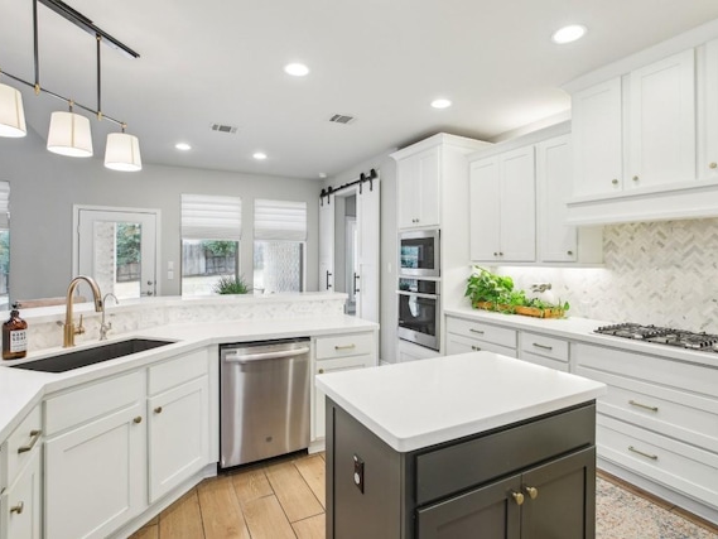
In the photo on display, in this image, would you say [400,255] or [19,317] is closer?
[19,317]

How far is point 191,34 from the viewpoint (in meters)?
2.32

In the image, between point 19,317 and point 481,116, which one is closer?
point 19,317

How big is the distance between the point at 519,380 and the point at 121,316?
95.1 inches

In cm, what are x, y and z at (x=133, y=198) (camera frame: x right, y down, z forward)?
(-308, -96, 546)

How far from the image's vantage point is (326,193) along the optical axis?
250 inches

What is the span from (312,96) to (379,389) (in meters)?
2.58

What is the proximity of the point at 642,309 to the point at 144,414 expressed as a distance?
3347 millimetres

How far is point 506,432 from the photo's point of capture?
1188 mm

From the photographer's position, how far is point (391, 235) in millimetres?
4655

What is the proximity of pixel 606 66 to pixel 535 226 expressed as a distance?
122 centimetres

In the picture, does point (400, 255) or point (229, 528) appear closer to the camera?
point (229, 528)

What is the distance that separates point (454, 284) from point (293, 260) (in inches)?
136

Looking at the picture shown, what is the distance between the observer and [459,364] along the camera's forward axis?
5.64 ft

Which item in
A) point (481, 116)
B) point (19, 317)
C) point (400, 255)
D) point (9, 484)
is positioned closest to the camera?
point (9, 484)

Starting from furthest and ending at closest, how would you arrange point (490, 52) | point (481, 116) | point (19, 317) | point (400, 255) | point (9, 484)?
point (400, 255)
point (481, 116)
point (490, 52)
point (19, 317)
point (9, 484)

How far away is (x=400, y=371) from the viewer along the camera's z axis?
160 cm

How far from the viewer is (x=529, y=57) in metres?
2.50

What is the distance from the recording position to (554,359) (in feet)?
9.08

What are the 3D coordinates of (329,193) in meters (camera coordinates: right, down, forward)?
(-0.45, -1.19, 6.20)

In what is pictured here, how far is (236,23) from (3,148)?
157 inches

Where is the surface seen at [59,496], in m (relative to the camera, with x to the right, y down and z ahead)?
(-1.25, 0.95, 1.68)

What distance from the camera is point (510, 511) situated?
118 centimetres
